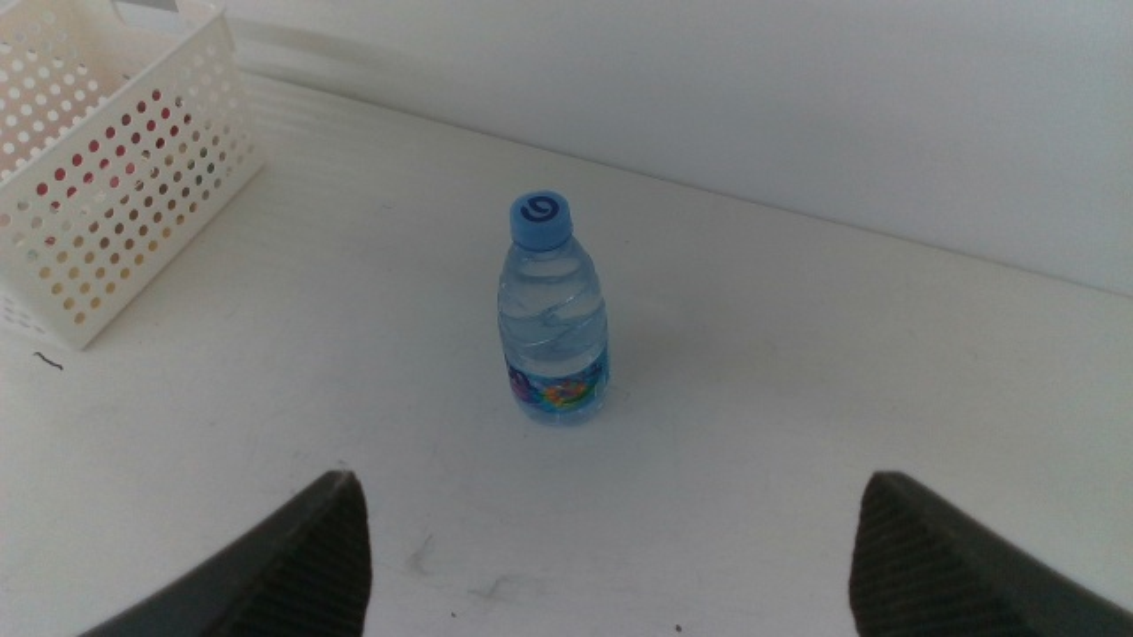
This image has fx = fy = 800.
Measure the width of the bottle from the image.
My estimate is 6.1 centimeters.
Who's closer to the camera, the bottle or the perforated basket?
That's the bottle.
